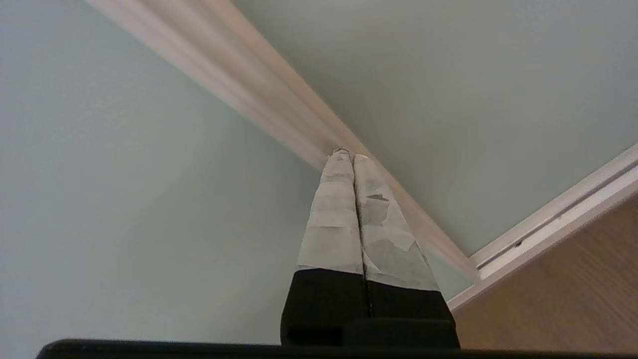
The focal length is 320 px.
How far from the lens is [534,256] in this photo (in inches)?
26.02

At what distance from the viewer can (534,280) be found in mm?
651

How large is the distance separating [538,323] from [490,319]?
0.273 ft

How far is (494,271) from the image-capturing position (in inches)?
23.63

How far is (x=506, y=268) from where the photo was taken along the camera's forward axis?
2.008 ft

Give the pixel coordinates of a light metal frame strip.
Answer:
[259,84]

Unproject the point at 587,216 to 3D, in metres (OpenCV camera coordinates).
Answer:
(0.498, 0.068, 0.594)

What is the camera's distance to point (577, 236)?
2.114 feet

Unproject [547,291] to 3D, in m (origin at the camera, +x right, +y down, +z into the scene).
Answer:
(0.451, 0.223, 0.633)

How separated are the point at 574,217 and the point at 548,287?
15.2 centimetres

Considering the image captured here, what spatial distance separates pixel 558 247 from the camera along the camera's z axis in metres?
0.657

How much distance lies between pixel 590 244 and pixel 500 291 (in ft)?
0.641

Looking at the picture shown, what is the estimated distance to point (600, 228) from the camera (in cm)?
63.2

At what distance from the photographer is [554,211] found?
599 mm

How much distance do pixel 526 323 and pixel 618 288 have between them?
0.172m
